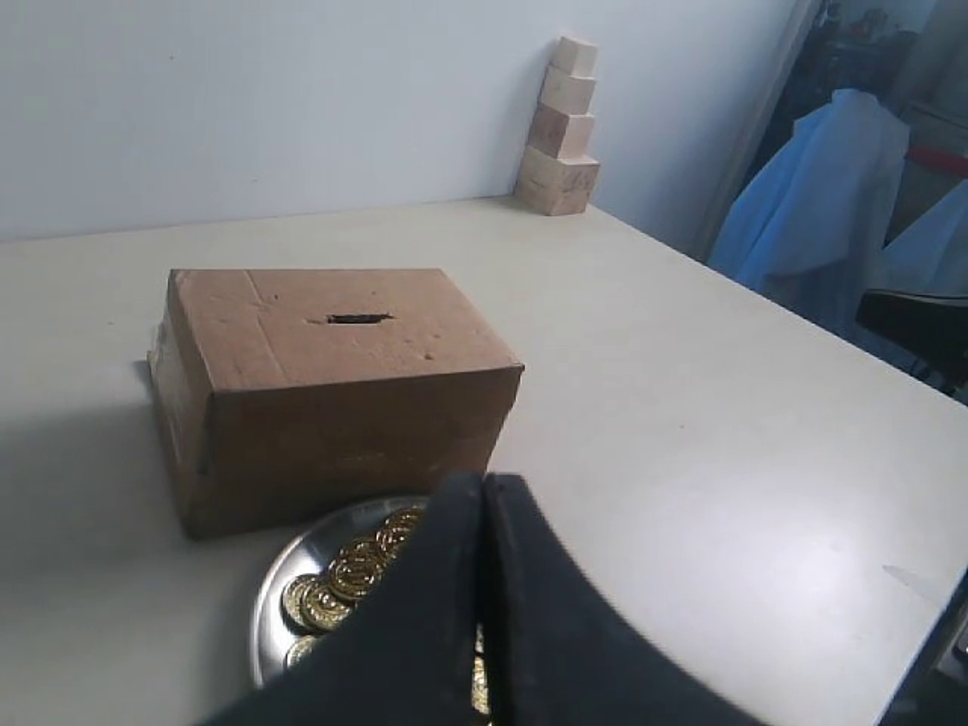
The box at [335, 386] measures 16 centimetres across.
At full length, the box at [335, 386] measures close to 23 centimetres.
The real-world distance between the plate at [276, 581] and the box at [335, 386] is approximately 11 centimetres.
